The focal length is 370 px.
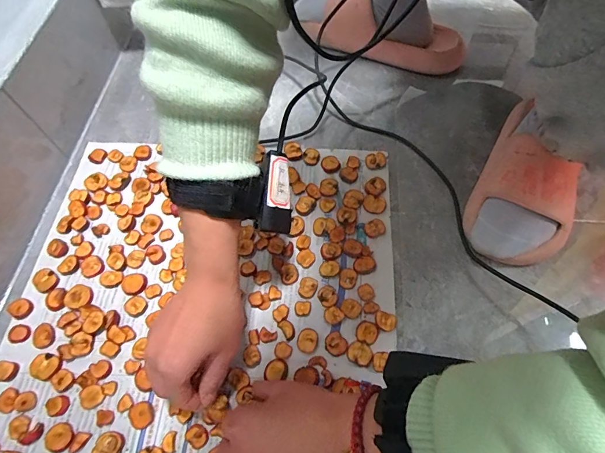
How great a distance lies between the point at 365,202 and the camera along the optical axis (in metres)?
0.446

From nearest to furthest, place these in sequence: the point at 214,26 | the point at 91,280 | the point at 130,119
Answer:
1. the point at 214,26
2. the point at 91,280
3. the point at 130,119

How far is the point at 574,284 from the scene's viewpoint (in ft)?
1.267

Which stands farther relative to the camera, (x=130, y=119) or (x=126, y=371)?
(x=130, y=119)

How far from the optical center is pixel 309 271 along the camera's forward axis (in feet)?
1.361

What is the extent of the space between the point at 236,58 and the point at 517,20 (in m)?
0.606

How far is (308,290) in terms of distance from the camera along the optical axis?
39.8cm

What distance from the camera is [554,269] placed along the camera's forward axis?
39.5 centimetres

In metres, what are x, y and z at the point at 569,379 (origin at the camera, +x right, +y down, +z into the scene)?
(0.126, 0.072, 0.164)

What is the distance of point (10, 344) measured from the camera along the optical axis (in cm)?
40.0

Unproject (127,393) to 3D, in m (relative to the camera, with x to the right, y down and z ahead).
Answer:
(-0.161, 0.156, 0.368)

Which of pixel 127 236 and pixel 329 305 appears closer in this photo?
pixel 329 305

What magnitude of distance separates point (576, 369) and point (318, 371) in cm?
23.6

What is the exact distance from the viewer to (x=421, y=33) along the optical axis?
55.0cm

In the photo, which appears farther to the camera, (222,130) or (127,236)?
(127,236)

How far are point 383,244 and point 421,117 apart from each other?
21.4 cm

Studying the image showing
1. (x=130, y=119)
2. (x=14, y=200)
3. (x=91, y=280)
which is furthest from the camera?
(x=130, y=119)

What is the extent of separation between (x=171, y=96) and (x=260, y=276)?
0.219 metres

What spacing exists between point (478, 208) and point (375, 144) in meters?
0.162

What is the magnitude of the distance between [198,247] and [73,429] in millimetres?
222

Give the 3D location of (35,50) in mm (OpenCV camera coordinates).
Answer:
(-294, -196, 450)

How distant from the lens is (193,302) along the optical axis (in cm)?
29.5

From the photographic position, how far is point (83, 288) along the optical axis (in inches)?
16.46
